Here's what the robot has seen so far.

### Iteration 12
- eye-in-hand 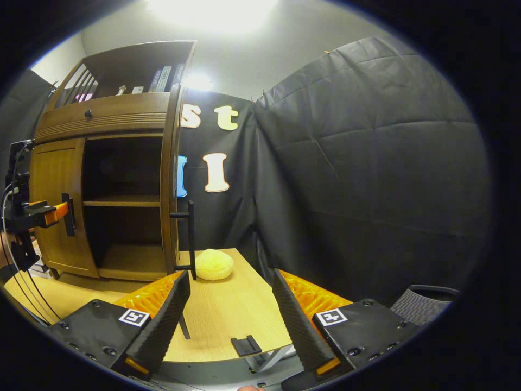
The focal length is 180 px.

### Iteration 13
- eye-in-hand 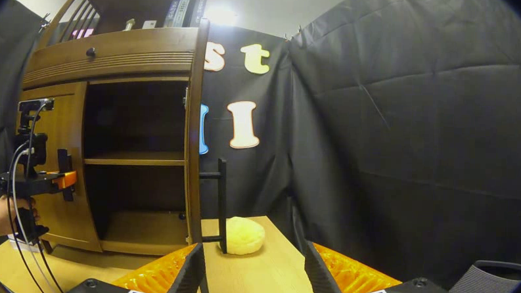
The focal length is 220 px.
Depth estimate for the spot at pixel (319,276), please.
100 mm

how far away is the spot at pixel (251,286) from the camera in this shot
471 mm

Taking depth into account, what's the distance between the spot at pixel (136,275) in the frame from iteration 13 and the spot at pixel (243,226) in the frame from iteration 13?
637 mm

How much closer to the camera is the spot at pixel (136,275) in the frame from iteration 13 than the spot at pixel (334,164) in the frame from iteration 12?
626 mm

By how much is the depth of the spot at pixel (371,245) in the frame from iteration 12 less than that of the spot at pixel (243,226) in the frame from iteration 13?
131 mm

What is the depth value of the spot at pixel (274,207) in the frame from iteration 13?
1327 mm

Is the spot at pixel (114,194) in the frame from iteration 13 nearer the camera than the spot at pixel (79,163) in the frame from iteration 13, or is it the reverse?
the spot at pixel (79,163) in the frame from iteration 13

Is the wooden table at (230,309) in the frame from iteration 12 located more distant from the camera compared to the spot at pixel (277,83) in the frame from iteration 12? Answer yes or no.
no

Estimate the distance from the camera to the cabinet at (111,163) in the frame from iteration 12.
599 mm

